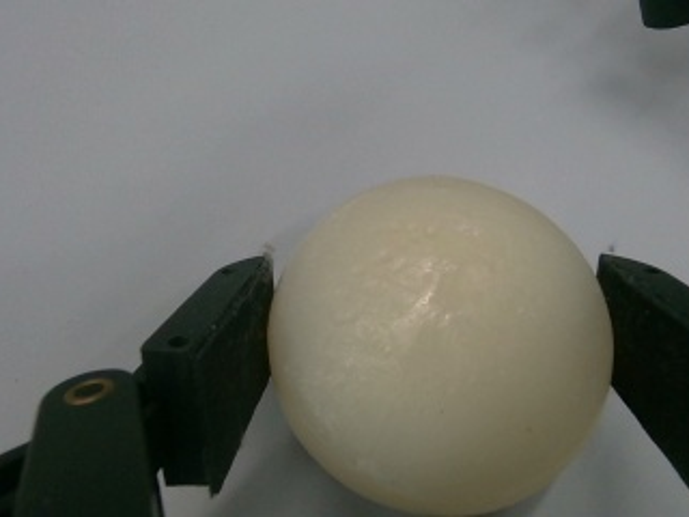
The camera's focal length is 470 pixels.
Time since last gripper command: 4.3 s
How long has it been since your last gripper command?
It has been 4.3 seconds since my last gripper command.

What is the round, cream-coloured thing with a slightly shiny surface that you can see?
It looks like a ball.

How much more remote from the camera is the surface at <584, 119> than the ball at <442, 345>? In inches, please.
roughly 3.2 in

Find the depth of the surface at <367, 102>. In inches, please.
roughly 6.1 in

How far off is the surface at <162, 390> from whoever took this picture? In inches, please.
roughly 2.7 in

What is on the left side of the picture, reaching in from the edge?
a dark gripper finger

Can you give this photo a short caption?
Pale ball between gripper fingers

